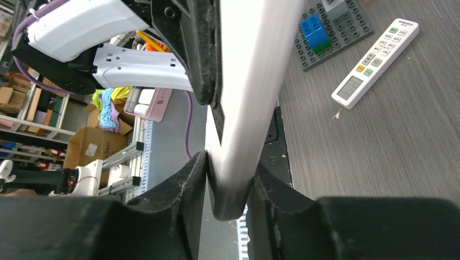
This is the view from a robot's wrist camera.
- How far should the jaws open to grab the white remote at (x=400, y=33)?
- ~1.5 in
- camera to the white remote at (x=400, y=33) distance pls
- ~13.4 in
